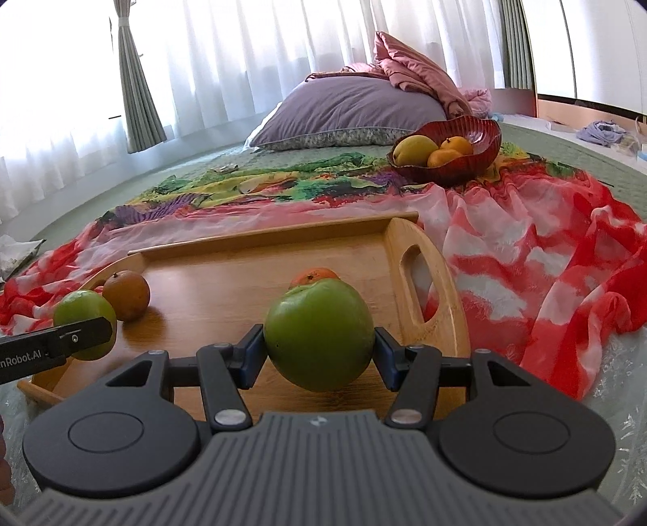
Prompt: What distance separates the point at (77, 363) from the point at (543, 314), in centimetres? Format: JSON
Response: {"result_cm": 39.1}

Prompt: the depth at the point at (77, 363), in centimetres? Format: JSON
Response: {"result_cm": 20.3}

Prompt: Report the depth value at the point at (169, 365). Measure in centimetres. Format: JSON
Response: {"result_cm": 8.0}

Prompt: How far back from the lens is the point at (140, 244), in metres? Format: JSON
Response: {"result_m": 0.421}

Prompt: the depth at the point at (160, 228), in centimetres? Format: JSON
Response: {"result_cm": 46.0}

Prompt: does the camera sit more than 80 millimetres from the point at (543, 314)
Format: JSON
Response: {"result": true}

